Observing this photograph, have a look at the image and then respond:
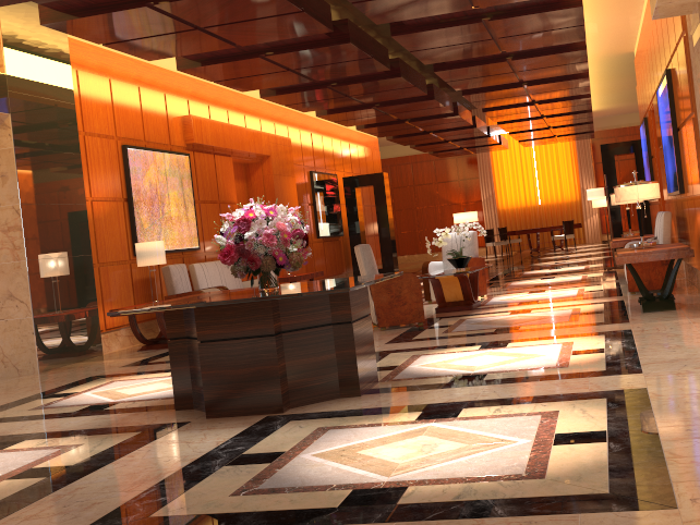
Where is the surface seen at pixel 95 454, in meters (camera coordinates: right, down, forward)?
(-1.41, 1.07, 5.48)

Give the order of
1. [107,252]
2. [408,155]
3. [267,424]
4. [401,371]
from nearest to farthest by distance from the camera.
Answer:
[267,424] < [401,371] < [107,252] < [408,155]

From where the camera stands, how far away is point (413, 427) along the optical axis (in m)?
5.15

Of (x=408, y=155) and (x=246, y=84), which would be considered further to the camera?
(x=408, y=155)

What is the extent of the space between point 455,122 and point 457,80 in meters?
5.96

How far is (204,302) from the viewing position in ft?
19.9

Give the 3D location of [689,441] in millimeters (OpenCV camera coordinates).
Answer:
(1464, 773, 4130)

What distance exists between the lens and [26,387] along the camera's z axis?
9193mm

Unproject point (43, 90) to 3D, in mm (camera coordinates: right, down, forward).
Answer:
(-3415, -1917, 10871)

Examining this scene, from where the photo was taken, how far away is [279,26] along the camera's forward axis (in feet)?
32.4

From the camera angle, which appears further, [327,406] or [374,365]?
[374,365]

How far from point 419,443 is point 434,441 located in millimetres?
76

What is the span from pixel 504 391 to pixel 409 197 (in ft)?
92.4

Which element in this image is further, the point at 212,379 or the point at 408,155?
the point at 408,155

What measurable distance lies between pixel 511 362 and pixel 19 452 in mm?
3407

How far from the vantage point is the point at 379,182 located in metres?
22.3

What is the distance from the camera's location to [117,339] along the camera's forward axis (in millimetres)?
12136

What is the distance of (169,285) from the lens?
41.6 ft

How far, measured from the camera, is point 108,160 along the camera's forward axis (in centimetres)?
1226

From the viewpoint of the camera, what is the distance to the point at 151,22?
914cm

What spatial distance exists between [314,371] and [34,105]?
595 centimetres

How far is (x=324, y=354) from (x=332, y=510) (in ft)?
8.56

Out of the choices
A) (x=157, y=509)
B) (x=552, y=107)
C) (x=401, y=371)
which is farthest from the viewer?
(x=552, y=107)
